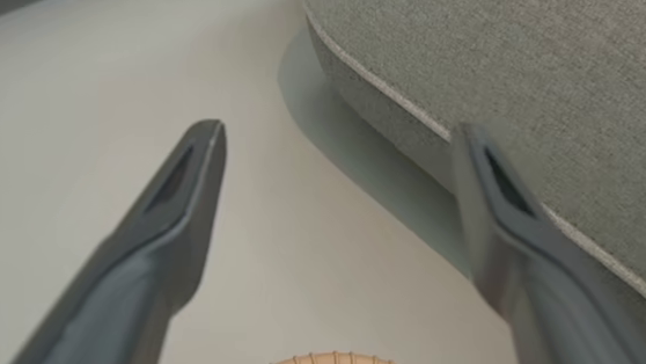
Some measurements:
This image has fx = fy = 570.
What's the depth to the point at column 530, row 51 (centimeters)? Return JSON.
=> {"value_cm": 28.6}
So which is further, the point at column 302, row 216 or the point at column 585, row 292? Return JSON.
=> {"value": "point at column 302, row 216"}
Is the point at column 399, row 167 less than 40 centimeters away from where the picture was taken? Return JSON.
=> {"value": false}
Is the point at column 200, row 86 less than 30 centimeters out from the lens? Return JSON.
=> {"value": false}
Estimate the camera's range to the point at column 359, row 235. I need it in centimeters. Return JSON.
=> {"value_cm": 44.4}
